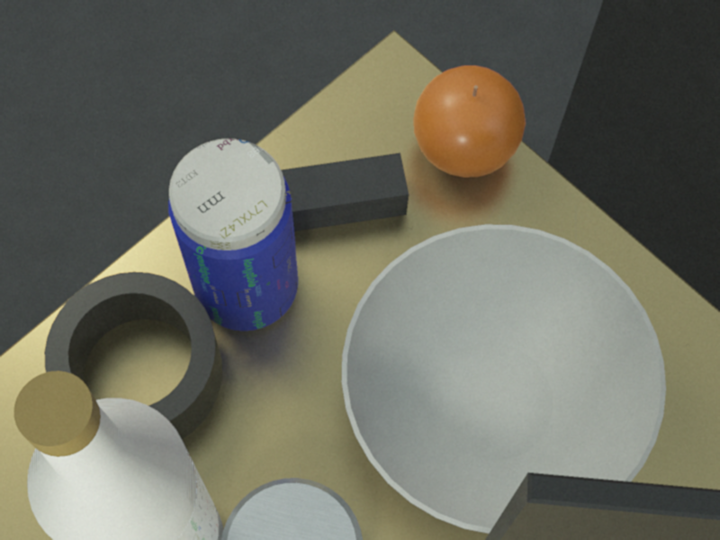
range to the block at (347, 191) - 79.1cm
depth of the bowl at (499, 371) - 77.3cm
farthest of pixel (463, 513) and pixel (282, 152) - pixel (282, 152)
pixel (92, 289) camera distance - 74.4cm
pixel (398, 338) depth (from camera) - 76.3cm
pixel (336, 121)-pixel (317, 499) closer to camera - pixel (317, 499)
